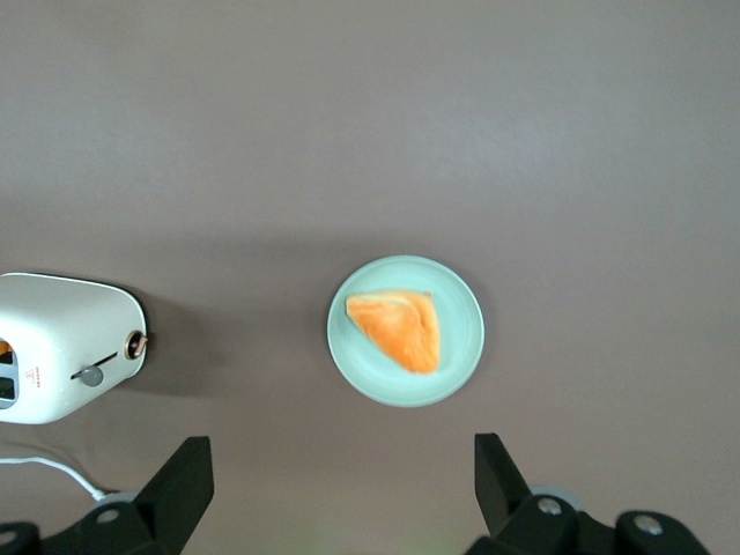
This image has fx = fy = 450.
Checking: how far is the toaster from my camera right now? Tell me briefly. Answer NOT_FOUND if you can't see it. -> 478 mm from the camera.
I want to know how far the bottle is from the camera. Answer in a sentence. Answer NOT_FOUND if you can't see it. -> NOT_FOUND
